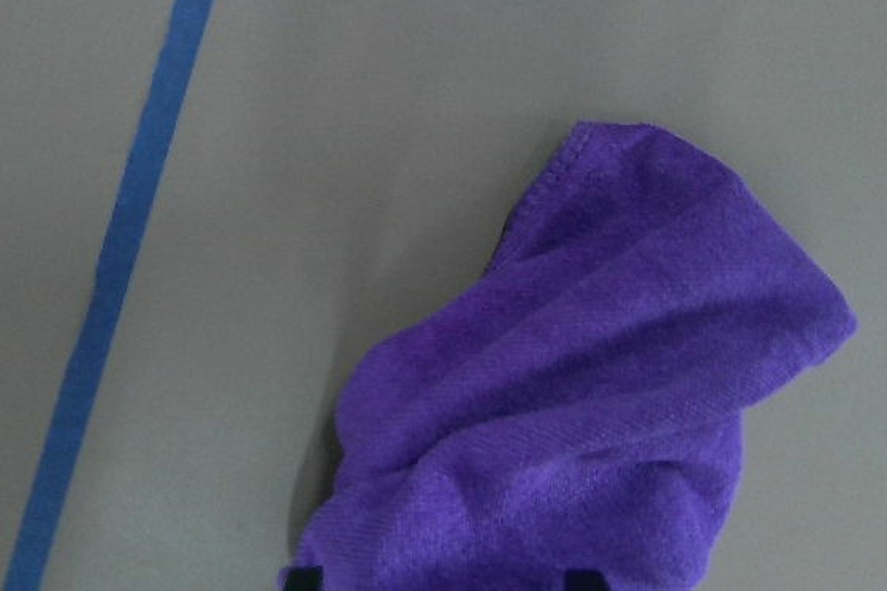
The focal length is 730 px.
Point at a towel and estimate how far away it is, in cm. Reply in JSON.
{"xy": [540, 436], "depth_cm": 16.9}
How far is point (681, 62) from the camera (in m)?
0.227
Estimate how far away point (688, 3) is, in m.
0.225
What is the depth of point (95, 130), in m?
0.204
